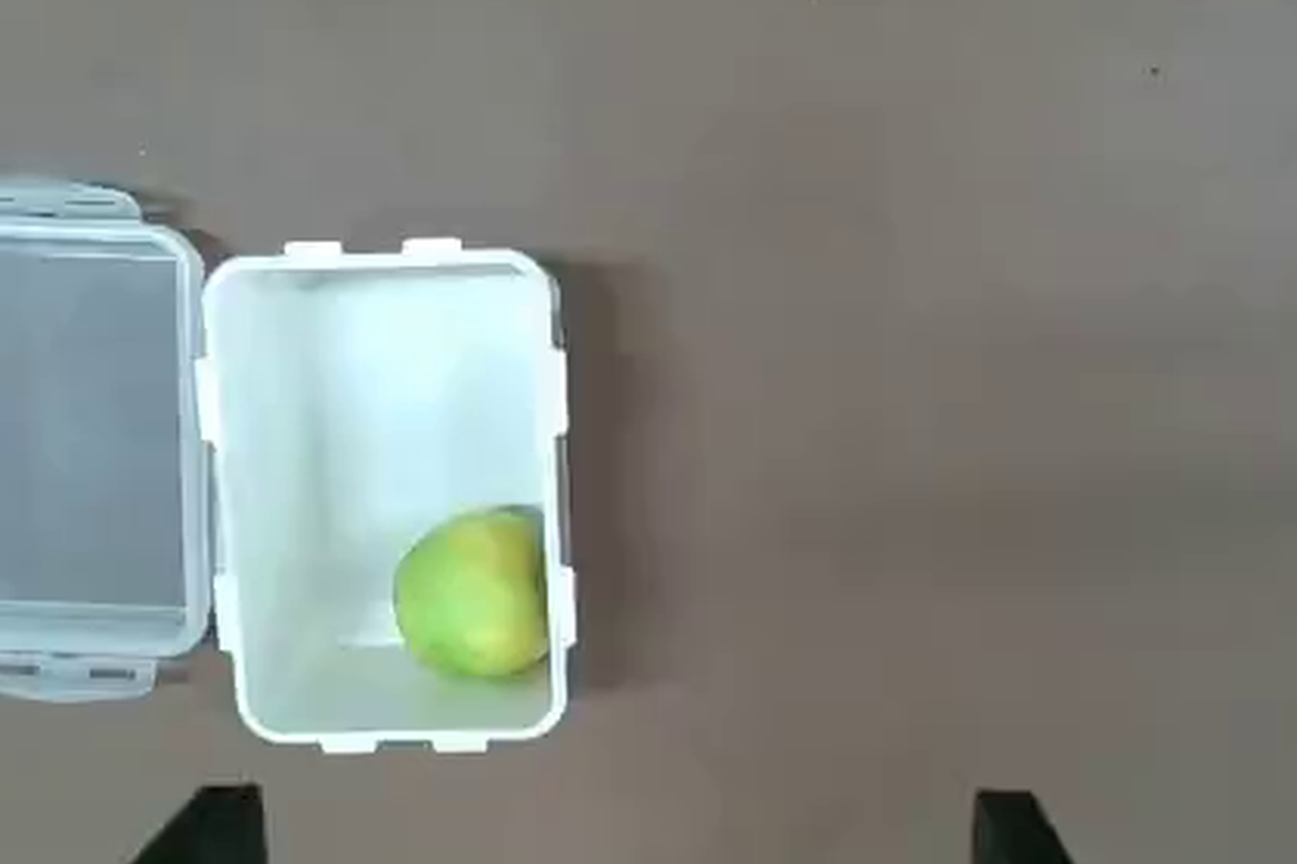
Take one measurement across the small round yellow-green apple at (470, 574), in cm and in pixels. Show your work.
True size: about 7.9 cm
Endpoints: (470, 512), (470, 676)
Size in pixels = 676 - 512 = 164 px
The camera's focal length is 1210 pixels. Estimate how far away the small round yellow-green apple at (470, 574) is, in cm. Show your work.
Depth = focal length * true size / size in pixels = 1210 * 7.9 / 164 = 58.3 cm
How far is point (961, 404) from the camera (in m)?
0.62
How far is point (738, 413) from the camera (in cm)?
62.0
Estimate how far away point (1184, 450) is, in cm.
62.3
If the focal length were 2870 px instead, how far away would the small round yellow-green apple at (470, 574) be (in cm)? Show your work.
Depth = focal length * true size / size in pixels = 2870 * 7.9 / 164 = 138.2 cm
